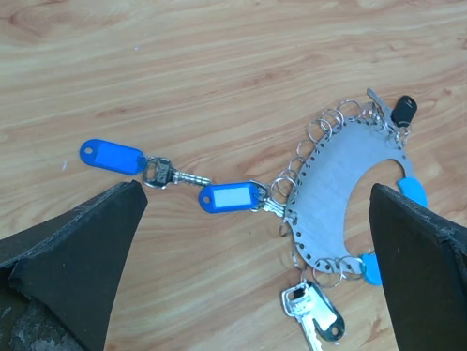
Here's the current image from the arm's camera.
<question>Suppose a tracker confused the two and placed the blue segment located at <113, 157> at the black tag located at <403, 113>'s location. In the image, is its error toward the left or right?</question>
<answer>right</answer>
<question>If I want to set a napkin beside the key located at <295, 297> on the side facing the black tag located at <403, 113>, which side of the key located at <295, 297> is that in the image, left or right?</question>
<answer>right</answer>
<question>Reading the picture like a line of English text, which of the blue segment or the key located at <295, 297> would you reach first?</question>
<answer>the blue segment</answer>
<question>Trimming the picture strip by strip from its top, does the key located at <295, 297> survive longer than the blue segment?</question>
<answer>yes</answer>
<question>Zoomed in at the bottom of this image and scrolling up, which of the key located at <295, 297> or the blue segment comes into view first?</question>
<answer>the key</answer>
